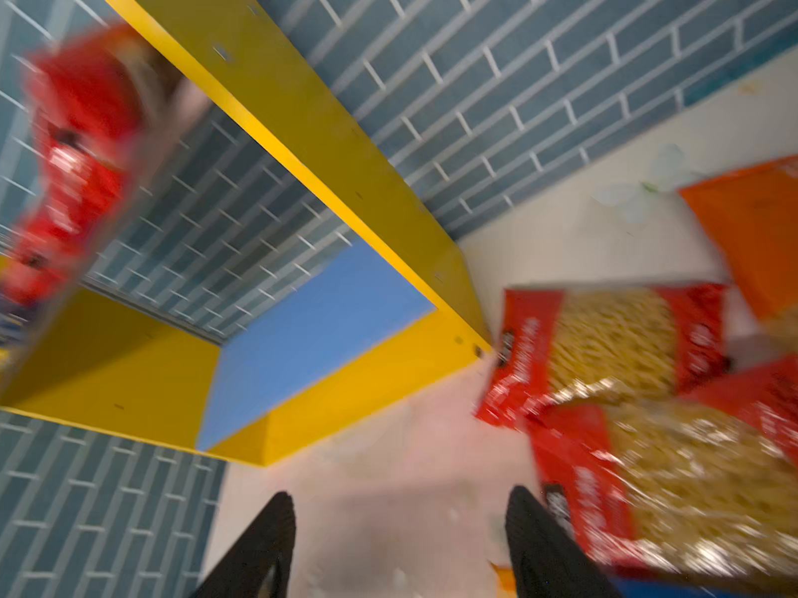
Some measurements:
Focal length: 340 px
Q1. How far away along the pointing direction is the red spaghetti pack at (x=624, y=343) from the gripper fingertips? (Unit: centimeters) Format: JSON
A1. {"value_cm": 21.5}

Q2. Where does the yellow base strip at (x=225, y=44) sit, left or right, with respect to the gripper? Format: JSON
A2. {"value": "left"}

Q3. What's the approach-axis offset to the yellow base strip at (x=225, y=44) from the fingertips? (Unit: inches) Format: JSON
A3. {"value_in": 9.2}

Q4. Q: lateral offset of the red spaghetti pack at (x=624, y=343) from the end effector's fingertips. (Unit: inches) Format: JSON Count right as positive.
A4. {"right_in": 8.8}

